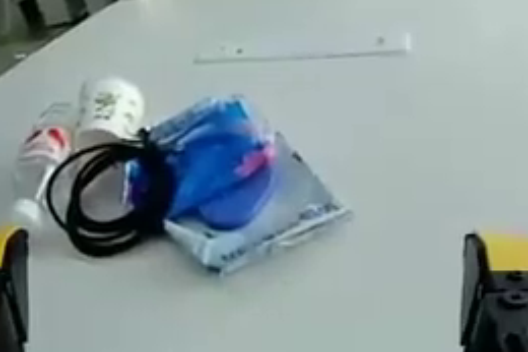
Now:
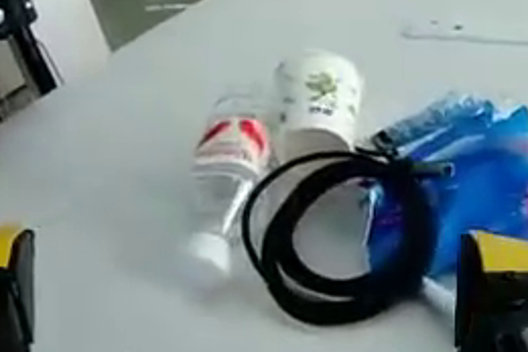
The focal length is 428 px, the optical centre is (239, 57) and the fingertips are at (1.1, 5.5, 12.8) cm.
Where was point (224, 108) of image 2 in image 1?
[41, 121]
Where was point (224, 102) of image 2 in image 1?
[43, 117]
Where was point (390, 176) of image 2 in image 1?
[146, 156]
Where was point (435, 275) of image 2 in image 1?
[173, 218]
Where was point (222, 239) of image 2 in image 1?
[35, 204]
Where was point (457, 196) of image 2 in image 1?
[192, 166]
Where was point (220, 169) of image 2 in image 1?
[33, 160]
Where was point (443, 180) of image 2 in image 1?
[183, 156]
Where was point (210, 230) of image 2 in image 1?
[26, 197]
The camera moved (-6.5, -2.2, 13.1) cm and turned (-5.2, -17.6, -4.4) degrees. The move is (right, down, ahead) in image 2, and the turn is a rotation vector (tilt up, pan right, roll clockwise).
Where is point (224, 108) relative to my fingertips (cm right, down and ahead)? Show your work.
Same point in image 1: (41, 121)
Lens distortion: too large to triangulate
Estimated depth ≈ 32.5 cm
Right of the camera = (x − centre x) × depth / focal length = (224 − 239) × 32.5 / 428 = -1.1 cm
Down from the camera = (y − centre y) × depth / focal length = (108 − 57) × 32.5 / 428 = 3.9 cm
From the fingertips = (right, down, depth) − fingertips = (-1.1, 3.9, 32.5) − (1.1, 5.5, 12.8) = (-2.2, -1.6, 19.7) cm
Would the fingertips close on that exact spot? no
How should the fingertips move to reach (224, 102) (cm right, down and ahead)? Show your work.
Same point in image 1: (43, 117)
Lens distortion: too large to triangulate
Estimated depth ≈ 33.1 cm
Right of the camera = (x − centre x) × depth / focal length = (224 − 239) × 33.1 / 428 = -1.2 cm
Down from the camera = (y − centre y) × depth / focal length = (102 − 57) × 33.1 / 428 = 3.5 cm
From the fingertips = (right, down, depth) − fingertips = (-1.2, 3.5, 33.1) − (1.1, 5.5, 12.8) = (-2.3, -2.0, 20.3) cm
Would the fingertips close on that exact spot? no
